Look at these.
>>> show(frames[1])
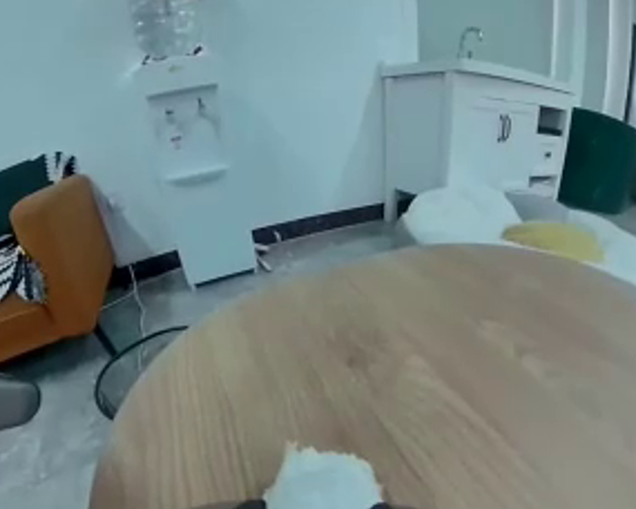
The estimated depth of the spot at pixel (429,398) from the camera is 17.7 centimetres.
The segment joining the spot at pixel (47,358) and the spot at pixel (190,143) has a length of 91.0 centimetres.
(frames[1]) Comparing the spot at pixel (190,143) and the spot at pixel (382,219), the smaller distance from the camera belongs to the spot at pixel (190,143).
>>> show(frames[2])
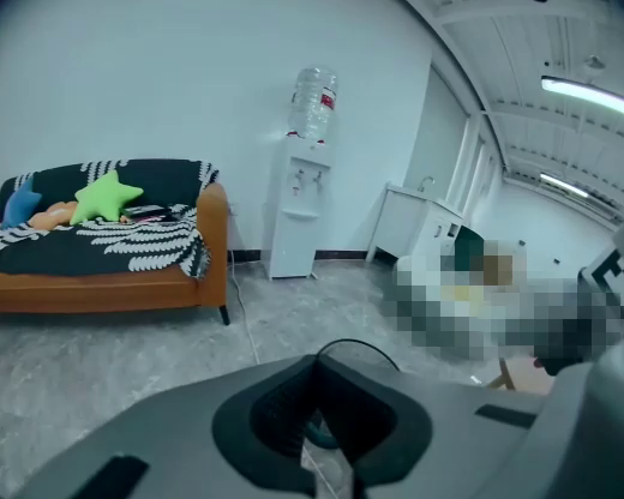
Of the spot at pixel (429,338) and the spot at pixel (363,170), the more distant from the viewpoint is the spot at pixel (363,170).
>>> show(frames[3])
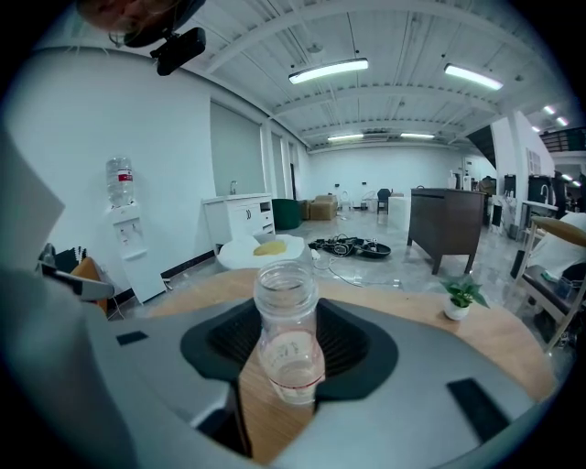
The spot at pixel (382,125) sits 299.9 centimetres from the camera.
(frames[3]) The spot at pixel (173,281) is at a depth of 116.3 centimetres.
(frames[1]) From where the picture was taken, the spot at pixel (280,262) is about 148.6 centimetres away.
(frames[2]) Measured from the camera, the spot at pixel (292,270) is 114.9 centimetres away.
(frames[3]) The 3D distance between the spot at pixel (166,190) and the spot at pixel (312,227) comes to 256.4 centimetres.
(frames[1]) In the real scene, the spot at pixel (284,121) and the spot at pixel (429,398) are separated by 153.2 centimetres, point to point.
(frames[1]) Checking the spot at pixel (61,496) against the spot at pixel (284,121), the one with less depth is the spot at pixel (61,496).
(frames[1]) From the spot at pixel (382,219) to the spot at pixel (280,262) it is 71.6 centimetres.
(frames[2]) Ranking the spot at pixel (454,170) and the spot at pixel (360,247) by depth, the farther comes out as the spot at pixel (454,170).
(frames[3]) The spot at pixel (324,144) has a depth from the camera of 482.4 centimetres.
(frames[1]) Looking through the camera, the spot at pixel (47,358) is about 96.9 centimetres away.
